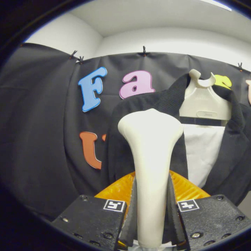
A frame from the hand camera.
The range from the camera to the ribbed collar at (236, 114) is 146 millimeters.
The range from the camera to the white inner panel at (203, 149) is 168 millimeters.
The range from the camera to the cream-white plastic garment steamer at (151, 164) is 109 millimeters.
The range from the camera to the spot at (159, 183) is 98 millimeters.
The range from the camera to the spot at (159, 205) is 84 millimeters.
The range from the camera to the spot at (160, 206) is 83 millimeters.
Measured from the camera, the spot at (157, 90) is 633 millimeters away.
